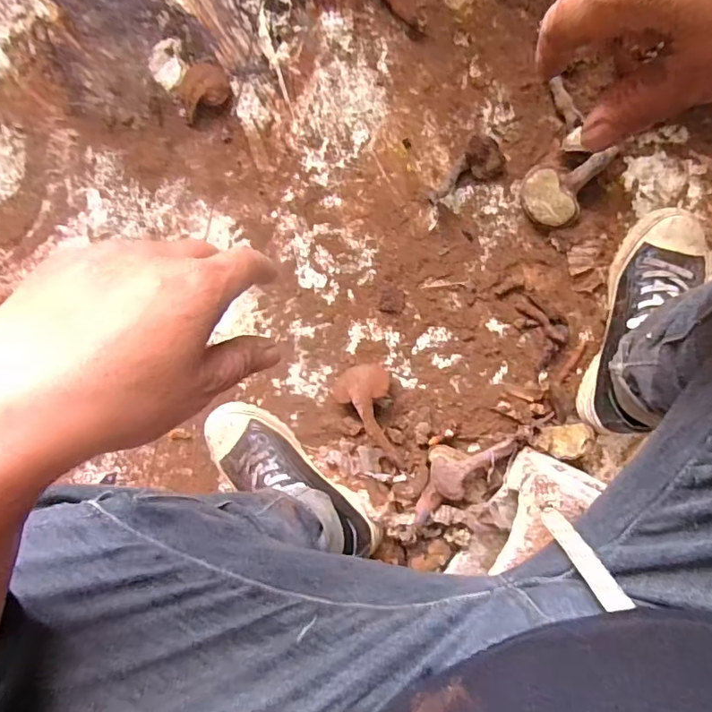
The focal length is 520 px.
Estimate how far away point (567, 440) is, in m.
0.557
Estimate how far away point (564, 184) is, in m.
0.508
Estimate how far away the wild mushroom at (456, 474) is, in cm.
56.0
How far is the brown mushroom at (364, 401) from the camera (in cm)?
57.5
